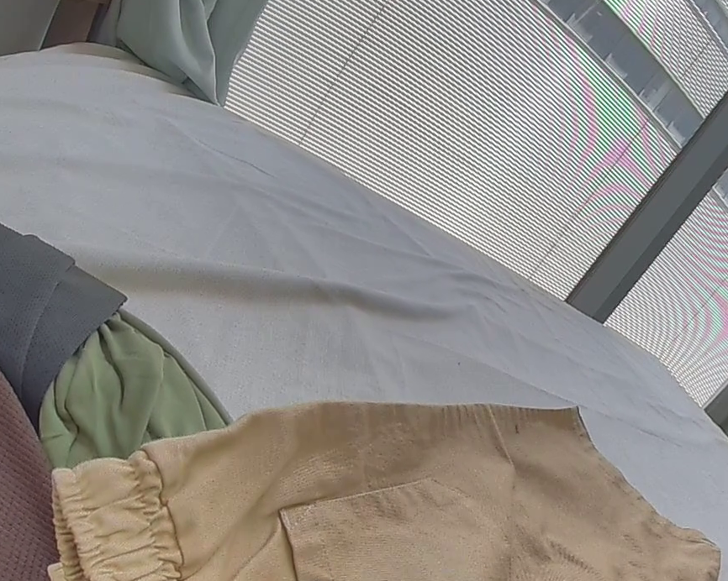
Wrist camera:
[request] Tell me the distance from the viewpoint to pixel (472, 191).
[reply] 123.1 centimetres
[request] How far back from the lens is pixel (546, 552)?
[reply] 24.9 centimetres
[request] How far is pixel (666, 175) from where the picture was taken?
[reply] 124.1 centimetres
